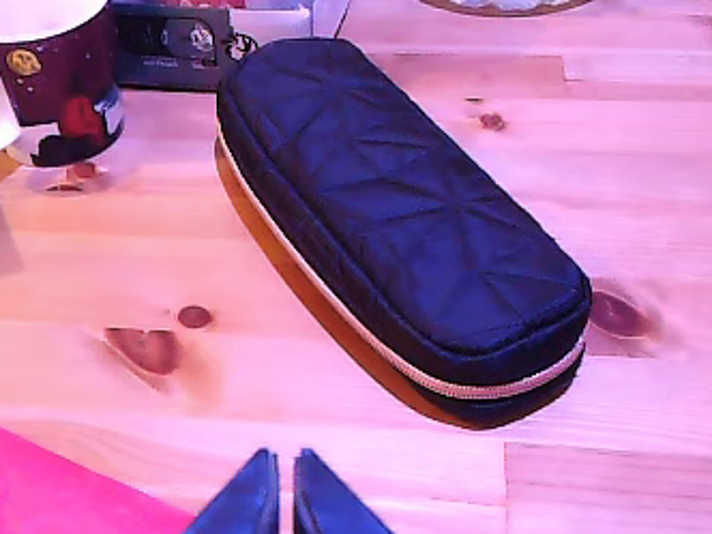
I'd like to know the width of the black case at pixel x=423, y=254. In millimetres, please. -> 86 mm, roughly.
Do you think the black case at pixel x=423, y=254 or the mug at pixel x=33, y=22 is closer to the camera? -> The nearer one is the black case.
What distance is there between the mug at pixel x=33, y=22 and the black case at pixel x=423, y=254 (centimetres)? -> Somewhere around 23.1 cm.
